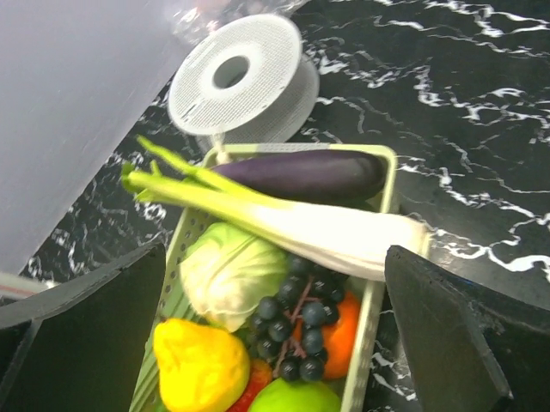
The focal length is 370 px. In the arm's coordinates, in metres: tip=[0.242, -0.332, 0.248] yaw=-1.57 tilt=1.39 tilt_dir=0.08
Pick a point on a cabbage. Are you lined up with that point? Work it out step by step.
Cabbage: at (234, 266)
Where the gripper would land if lowered straight down: (360, 323)
Offset right in the picture ≈ -0.087 m
Offset up in the picture ≈ 0.044 m
Picture right, in the arm's axes = (cos(yaw), sin(yaw)) = (cos(-1.57), sin(-1.57)) = (0.001, -1.000)
Picture up, in the arm's axes = (-sin(yaw), cos(yaw)) = (1.000, 0.001)
Move = offset right × picture right + offset up × picture up = -0.087 × (0.001, -1.000) + 0.044 × (1.000, 0.001) = (0.044, 0.087) m
Goal = tip + move = (0.242, -0.332) + (0.044, 0.087) = (0.286, -0.245) m
Length of the move = √(0.044² + 0.087²) = 0.097 m
Lined up (within 0.02 m)? 0.097 ≥ 0.02, so no
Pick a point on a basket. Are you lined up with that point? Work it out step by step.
Basket: at (368, 289)
Where the gripper would land if lowered straight down: (360, 323)
Offset right in the picture ≈ 0.009 m
Offset up in the picture ≈ 0.023 m
Picture right, in the arm's axes = (cos(yaw), sin(yaw)) = (cos(-1.57), sin(-1.57)) = (0.001, -1.000)
Picture up, in the arm's axes = (-sin(yaw), cos(yaw)) = (1.000, 0.001)
Move = offset right × picture right + offset up × picture up = 0.009 × (0.001, -1.000) + 0.023 × (1.000, 0.001) = (0.023, -0.009) m
Goal = tip + move = (0.242, -0.332) + (0.023, -0.009) = (0.265, -0.341) m
Length of the move = √(0.023² + (-0.009)²) = 0.025 m
Lined up (within 0.02 m)? 0.025 ≥ 0.02, so no
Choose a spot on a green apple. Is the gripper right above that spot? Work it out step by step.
Green apple: at (284, 396)
Where the gripper would land if lowered straight down: (360, 323)
Offset right in the picture ≈ -0.063 m
Offset up in the picture ≈ -0.048 m
Picture right, in the arm's axes = (cos(yaw), sin(yaw)) = (cos(-1.57), sin(-1.57)) = (0.001, -1.000)
Picture up, in the arm's axes = (-sin(yaw), cos(yaw)) = (1.000, 0.001)
Move = offset right × picture right + offset up × picture up = -0.063 × (0.001, -1.000) + (-0.048) × (1.000, 0.001) = (-0.048, 0.063) m
Goal = tip + move = (0.242, -0.332) + (-0.048, 0.063) = (0.194, -0.269) m
Length of the move = √((-0.048)² + 0.063²) = 0.079 m
Lined up (within 0.02 m)? 0.079 ≥ 0.02, so no
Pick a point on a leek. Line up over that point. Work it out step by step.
Leek: at (343, 238)
Where the gripper would land if lowered straight down: (360, 323)
Offset right in the picture ≈ 0.006 m, ignoring height (the point only appears left of the landing spot because of the viewpoint)
Offset up in the picture ≈ 0.044 m
Picture right, in the arm's axes = (cos(yaw), sin(yaw)) = (cos(-1.57), sin(-1.57)) = (0.001, -1.000)
Picture up, in the arm's axes = (-sin(yaw), cos(yaw)) = (1.000, 0.001)
Move = offset right × picture right + offset up × picture up = 0.006 × (0.001, -1.000) + 0.044 × (1.000, 0.001) = (0.044, -0.006) m
Goal = tip + move = (0.242, -0.332) + (0.044, -0.006) = (0.286, -0.338) m
Length of the move = √(0.044² + (-0.006)²) = 0.044 m
Lined up before moving (within 0.02 m)? 0.044 ≥ 0.02, so no
